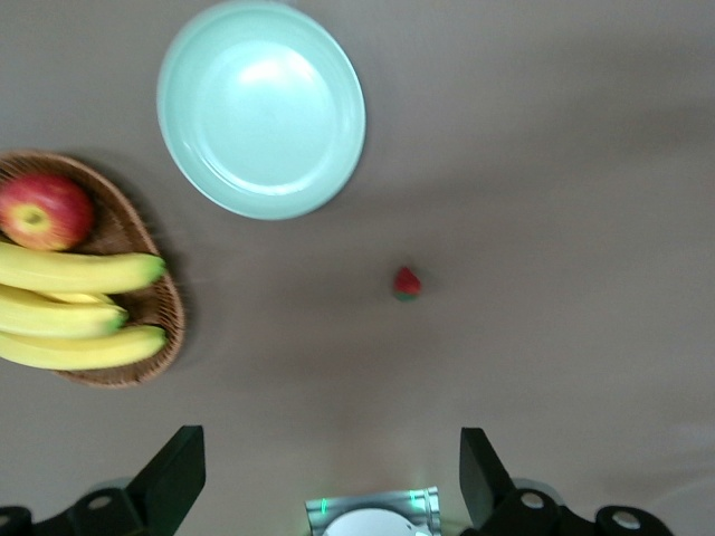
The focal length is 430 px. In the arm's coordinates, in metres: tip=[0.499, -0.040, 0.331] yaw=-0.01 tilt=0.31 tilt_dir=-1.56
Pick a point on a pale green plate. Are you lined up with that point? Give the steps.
Pale green plate: pixel (261, 108)
Spot straight below the gripper: (347, 210)
Error right in the picture: about -0.081 m
Error up in the picture: about 0.106 m
Picture right, in the arm's axes = (cos(yaw), sin(yaw)) = (cos(-0.01), sin(-0.01)) = (1.000, -0.010)
Picture up, in the arm's axes = (-sin(yaw), cos(yaw)) = (0.010, 1.000)
Move = error right * picture right + error up * picture up = -0.081 * (1.000, -0.010) + 0.106 * (0.010, 1.000) = (-0.080, 0.107) m
New position = tip + move = (0.499, -0.040) + (-0.080, 0.107) = (0.419, 0.067) m
Length of the move = sqrt((-0.080)^2 + 0.107^2) = 0.134 m
Lined up (within 0.02 m)? 0.134 >= 0.02, so no
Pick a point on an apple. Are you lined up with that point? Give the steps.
Apple: pixel (45, 210)
Spot straight below the gripper: (347, 210)
Error right in the picture: about -0.283 m
Error up in the picture: about 0.024 m
Picture right, in the arm's axes = (cos(yaw), sin(yaw)) = (cos(-0.01), sin(-0.01)) = (1.000, -0.010)
Picture up, in the arm's axes = (-sin(yaw), cos(yaw)) = (0.010, 1.000)
Move = error right * picture right + error up * picture up = -0.283 * (1.000, -0.010) + 0.024 * (0.010, 1.000) = (-0.283, 0.027) m
New position = tip + move = (0.499, -0.040) + (-0.283, 0.027) = (0.216, -0.013) m
Length of the move = sqrt((-0.283)^2 + 0.027^2) = 0.284 m
Lined up (within 0.02 m)? 0.284 >= 0.02, so no
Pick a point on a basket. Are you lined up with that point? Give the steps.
Basket: pixel (175, 316)
Spot straight below the gripper: (347, 210)
Error right in the picture: about -0.200 m
Error up in the picture: about -0.112 m
Picture right, in the arm's axes = (cos(yaw), sin(yaw)) = (cos(-0.01), sin(-0.01)) = (1.000, -0.010)
Picture up, in the arm's axes = (-sin(yaw), cos(yaw)) = (0.010, 1.000)
Move = error right * picture right + error up * picture up = -0.200 * (1.000, -0.010) + (-0.112) * (0.010, 1.000) = (-0.201, -0.110) m
New position = tip + move = (0.499, -0.040) + (-0.201, -0.110) = (0.298, -0.150) m
Length of the move = sqrt((-0.201)^2 + (-0.110)^2) = 0.229 m
Lined up (within 0.02 m)? 0.229 >= 0.02, so no
